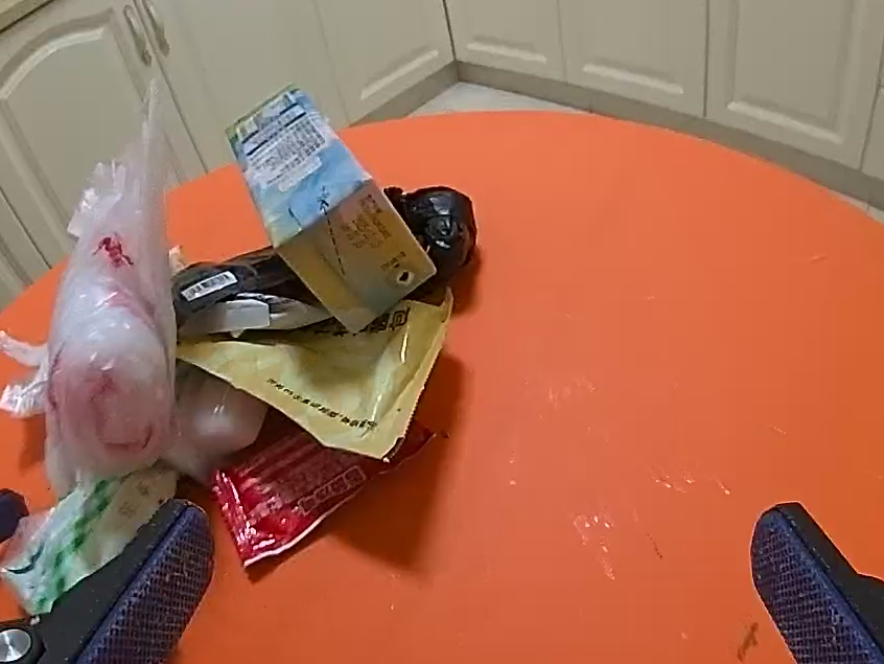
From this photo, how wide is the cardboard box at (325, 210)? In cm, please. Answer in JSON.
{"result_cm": 3.9}
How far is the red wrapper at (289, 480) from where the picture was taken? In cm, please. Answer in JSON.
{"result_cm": 21.1}
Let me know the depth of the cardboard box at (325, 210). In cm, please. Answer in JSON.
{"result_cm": 20.4}
